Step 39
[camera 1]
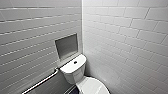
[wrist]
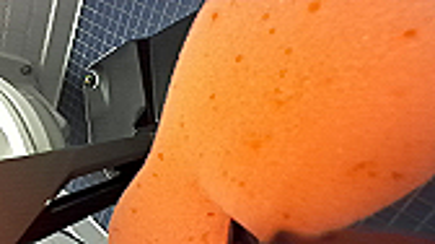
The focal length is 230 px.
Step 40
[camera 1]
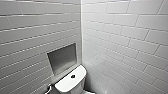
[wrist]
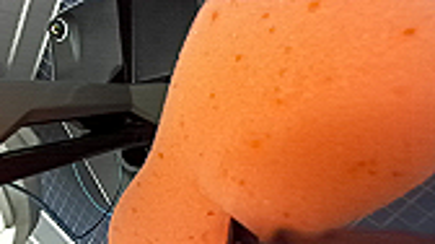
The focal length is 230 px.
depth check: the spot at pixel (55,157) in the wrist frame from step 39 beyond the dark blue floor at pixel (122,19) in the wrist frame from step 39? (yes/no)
No
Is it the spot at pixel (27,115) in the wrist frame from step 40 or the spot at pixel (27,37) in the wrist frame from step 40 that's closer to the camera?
spot at pixel (27,115) in the wrist frame from step 40
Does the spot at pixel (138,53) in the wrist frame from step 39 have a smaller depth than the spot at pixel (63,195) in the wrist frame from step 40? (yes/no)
Yes
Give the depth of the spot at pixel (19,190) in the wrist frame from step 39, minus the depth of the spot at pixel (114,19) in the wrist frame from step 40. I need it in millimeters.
-305
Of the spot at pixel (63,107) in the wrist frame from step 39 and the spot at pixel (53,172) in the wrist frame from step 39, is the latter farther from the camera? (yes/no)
No
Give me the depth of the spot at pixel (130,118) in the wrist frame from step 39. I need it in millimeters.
576
